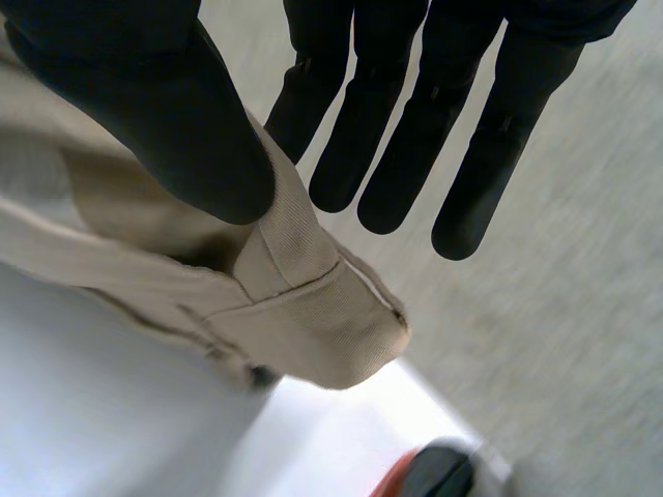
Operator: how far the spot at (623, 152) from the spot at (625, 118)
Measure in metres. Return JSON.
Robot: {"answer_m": 0.042}
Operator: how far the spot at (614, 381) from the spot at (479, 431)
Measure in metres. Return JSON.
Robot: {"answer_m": 0.208}
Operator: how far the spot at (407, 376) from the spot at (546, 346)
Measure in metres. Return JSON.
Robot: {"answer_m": 0.208}
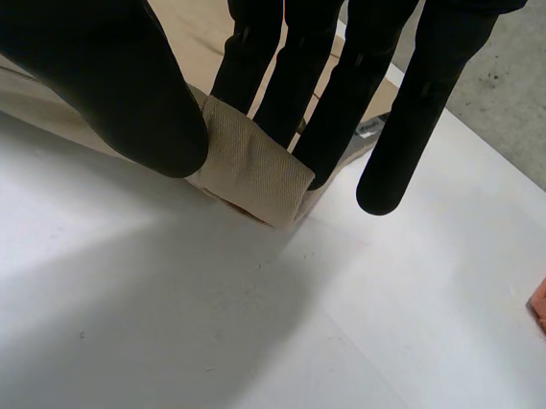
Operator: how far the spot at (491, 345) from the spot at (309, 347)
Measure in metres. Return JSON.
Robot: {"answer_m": 0.140}
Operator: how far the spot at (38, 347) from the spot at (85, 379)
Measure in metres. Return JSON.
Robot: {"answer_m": 0.019}
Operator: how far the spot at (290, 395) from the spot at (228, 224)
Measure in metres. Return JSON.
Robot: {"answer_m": 0.082}
